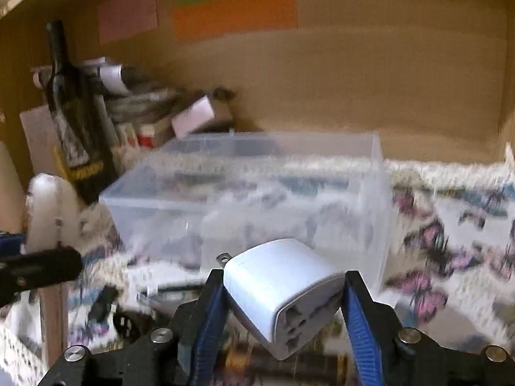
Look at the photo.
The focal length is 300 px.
<question>Looking at the white plug adapter at pixel (285, 292), how wide is it? (Unit: millimeters) Just the number.</question>
<answer>43</answer>
<question>please estimate depth for the dark bottle at pixel (72, 117)
(Unit: millimeters) Just the number.</question>
<answer>326</answer>
